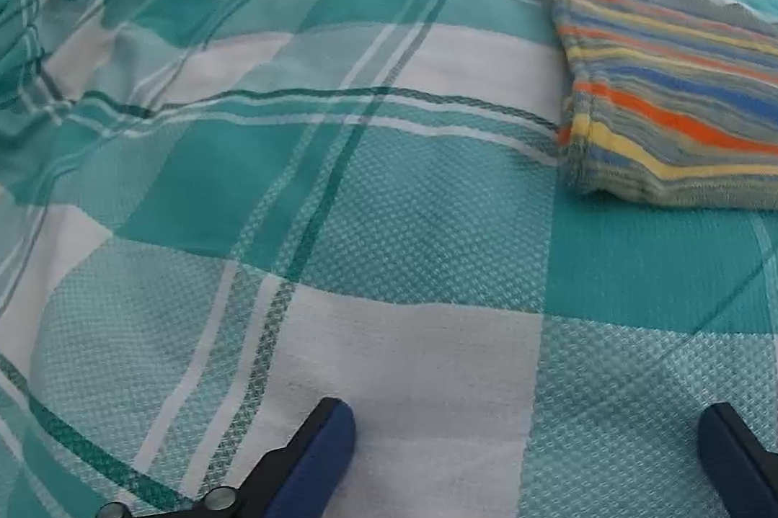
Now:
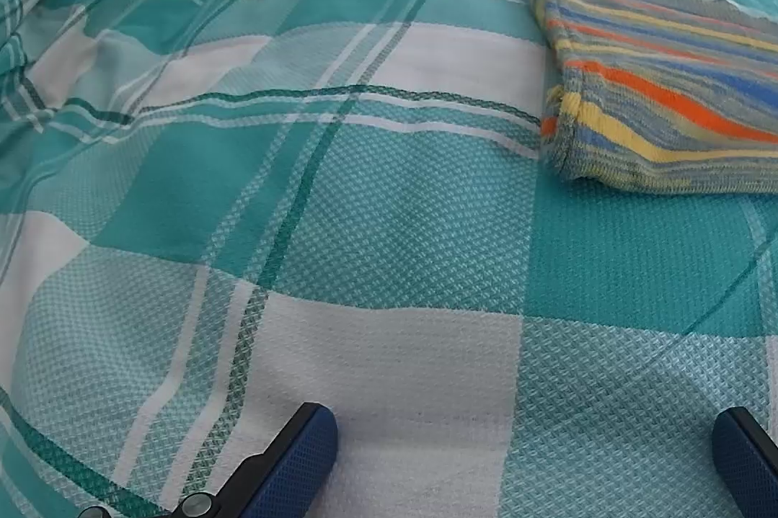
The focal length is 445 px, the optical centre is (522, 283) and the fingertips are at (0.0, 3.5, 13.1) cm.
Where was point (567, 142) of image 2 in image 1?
[578, 162]
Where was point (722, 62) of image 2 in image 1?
[729, 68]
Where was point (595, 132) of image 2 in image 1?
[606, 150]
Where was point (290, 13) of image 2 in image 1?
[311, 10]
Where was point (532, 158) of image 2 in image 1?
[551, 165]
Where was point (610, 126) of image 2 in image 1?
[620, 143]
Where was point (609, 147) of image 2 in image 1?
[620, 163]
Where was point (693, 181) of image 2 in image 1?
[700, 200]
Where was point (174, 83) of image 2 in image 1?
[197, 79]
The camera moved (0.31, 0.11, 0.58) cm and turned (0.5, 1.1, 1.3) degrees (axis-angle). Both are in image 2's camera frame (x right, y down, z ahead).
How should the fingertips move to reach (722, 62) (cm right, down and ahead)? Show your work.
Same point in image 1: (729, 68)
Lens distortion: too large to triangulate
Estimated depth ≈ 21.6 cm
Right of the camera ≈ 11.6 cm
Down from the camera ≈ -12.8 cm
From the fingertips = (right, down, depth) − fingertips = (11.6, -12.8, 21.6) − (0.0, 3.5, 13.1) = (11.6, -16.3, 8.5) cm
Between the fingers? no
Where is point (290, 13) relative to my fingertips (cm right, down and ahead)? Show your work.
Same point in image 1: (311, 10)
Lens distortion: too large to triangulate
Estimated depth ≈ 21.7 cm
Right of the camera ≈ -14.8 cm
Down from the camera ≈ -17.3 cm
From the fingertips = (right, down, depth) − fingertips = (-14.8, -17.3, 21.7) − (0.0, 3.5, 13.1) = (-14.8, -20.8, 8.6) cm
Between the fingers? no
